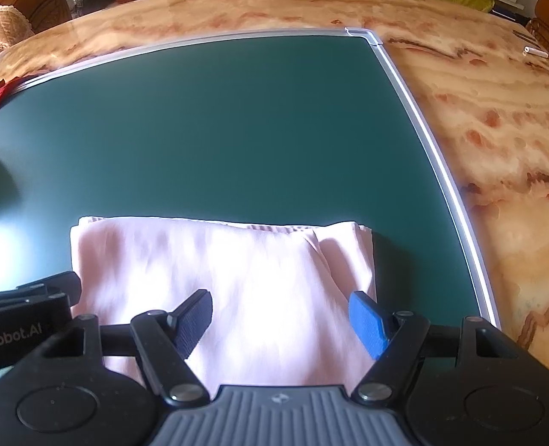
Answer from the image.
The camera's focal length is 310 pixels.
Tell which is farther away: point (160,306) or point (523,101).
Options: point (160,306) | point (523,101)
point (523,101)
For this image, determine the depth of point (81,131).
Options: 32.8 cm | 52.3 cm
32.8 cm
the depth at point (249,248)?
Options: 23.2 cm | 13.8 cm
23.2 cm
